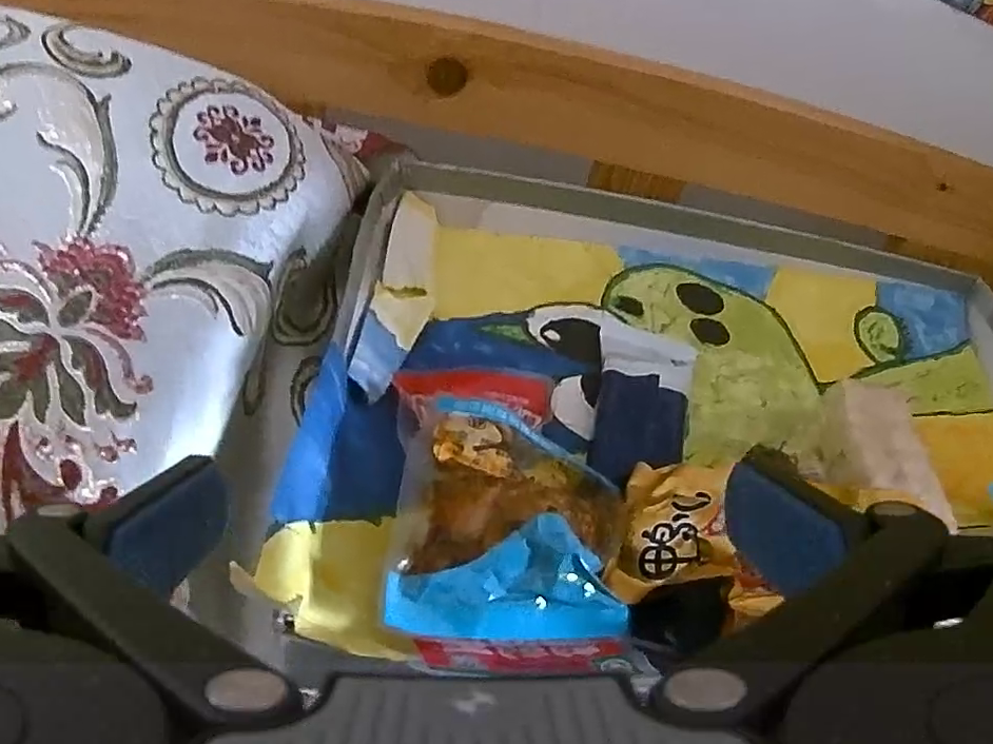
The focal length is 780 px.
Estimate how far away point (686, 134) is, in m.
0.39
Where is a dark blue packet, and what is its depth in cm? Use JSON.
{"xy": [639, 395], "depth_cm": 30.9}
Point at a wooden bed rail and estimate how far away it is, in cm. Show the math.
Position in the image: (576, 79)
Edge pixels: (437, 130), (467, 20)
Span in the image = sqrt((467 - 437)**2 + (130 - 20)**2) = 114 px
Physical span ~ 5.7 cm
Depth = focal length * physical span / span in the image = 780 * 5.7 / 114 = 39.0 cm
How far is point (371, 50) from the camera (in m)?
0.37
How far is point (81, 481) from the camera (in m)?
0.20
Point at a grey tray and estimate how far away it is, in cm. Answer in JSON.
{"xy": [692, 216], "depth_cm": 40.1}
